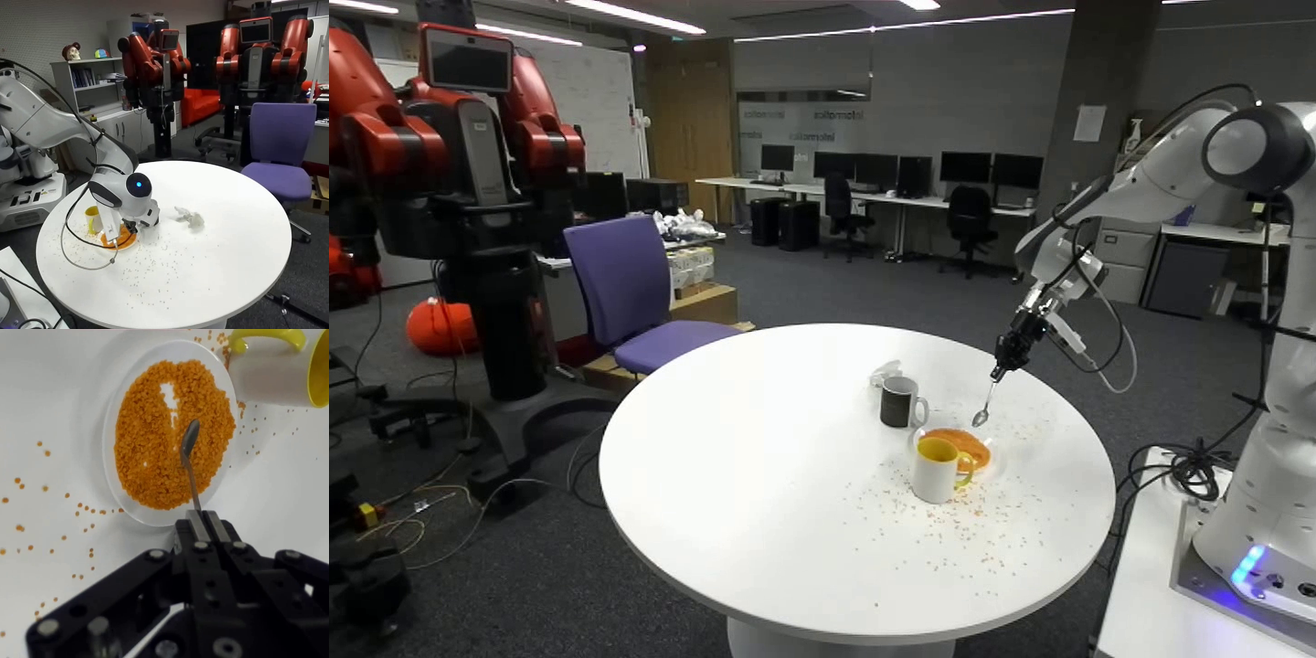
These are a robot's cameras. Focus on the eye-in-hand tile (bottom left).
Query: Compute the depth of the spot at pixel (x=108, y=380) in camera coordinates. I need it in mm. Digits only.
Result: 272
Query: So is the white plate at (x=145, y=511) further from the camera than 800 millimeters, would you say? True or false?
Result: False
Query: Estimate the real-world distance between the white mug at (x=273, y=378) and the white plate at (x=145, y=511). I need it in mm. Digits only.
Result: 191
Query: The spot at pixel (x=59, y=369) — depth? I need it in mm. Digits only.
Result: 240
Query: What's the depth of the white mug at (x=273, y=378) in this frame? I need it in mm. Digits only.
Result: 334
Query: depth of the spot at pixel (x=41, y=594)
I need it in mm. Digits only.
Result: 280
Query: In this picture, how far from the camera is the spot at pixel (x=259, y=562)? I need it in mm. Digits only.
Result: 121
